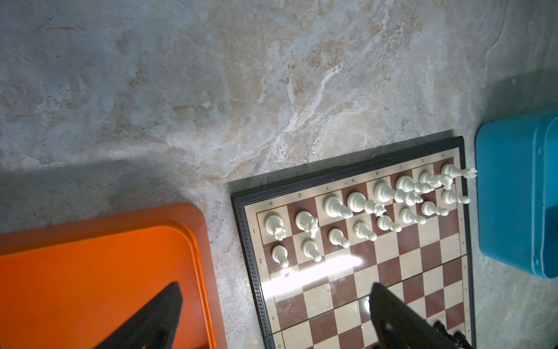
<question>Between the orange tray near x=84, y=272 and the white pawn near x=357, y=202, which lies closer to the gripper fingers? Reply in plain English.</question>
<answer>Of the orange tray and the white pawn near x=357, y=202, the one closer to the gripper's fingertips is the white pawn.</answer>
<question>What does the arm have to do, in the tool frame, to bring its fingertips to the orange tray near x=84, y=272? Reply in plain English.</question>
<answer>Measured from the fingertips in the gripper's own frame, the orange tray near x=84, y=272 lies 17.1 cm left, 6.1 cm down and 6.4 cm forward.</answer>
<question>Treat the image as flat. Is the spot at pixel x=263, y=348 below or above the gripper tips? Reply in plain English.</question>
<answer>The spot at pixel x=263, y=348 appears below the gripper tips in the image.</answer>
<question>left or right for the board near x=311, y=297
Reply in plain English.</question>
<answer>The lateral correction needed for the board is to the right.</answer>
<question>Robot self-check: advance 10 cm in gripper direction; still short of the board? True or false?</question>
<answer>False</answer>
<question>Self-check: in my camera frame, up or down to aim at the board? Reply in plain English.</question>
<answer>To face the board head-on, the arm should shift in its camera frame down.</answer>
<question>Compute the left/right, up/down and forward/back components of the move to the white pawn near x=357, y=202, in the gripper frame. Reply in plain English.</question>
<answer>The TCP reaches the white pawn near x=357, y=202 after a tool-frame translation of 8.7 cm right, 2.4 cm down and 10.9 cm forward.</answer>
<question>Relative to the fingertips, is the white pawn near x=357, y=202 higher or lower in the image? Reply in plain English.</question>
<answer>The white pawn near x=357, y=202 is higher in the image.</answer>
